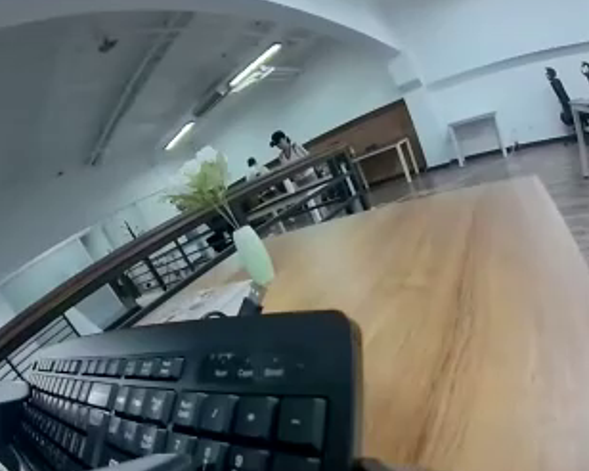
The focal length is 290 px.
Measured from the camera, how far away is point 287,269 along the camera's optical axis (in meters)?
0.643

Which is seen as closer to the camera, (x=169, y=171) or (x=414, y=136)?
(x=414, y=136)

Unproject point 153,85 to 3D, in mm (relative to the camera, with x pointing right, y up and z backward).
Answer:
(-2269, 2629, -4511)

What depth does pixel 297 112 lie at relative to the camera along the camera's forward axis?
6.232 meters

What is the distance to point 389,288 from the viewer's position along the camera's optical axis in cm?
37.5

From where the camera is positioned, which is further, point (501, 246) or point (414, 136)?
point (414, 136)

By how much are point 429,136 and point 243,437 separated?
5.908 metres

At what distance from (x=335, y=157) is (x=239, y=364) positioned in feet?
7.797

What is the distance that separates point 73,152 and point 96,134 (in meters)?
0.579

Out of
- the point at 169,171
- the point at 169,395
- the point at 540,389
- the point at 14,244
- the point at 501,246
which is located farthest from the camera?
the point at 169,171

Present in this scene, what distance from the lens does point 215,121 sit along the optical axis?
6842 mm

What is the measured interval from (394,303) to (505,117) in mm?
5609

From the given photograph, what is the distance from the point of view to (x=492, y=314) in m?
0.242

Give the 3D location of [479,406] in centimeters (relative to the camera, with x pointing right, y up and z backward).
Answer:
(13.3, -11.1, -15.8)

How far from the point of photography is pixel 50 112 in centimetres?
341.9

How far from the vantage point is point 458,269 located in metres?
0.351

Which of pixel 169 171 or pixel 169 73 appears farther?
pixel 169 171

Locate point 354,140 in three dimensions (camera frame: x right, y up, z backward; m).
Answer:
(1.206, 1.935, -5.913)

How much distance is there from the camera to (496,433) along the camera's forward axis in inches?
5.26

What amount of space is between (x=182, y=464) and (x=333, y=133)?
253.90 inches

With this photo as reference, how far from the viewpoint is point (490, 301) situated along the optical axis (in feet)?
0.863

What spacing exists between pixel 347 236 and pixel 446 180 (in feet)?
13.714

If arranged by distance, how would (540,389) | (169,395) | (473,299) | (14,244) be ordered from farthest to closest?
(14,244)
(473,299)
(540,389)
(169,395)
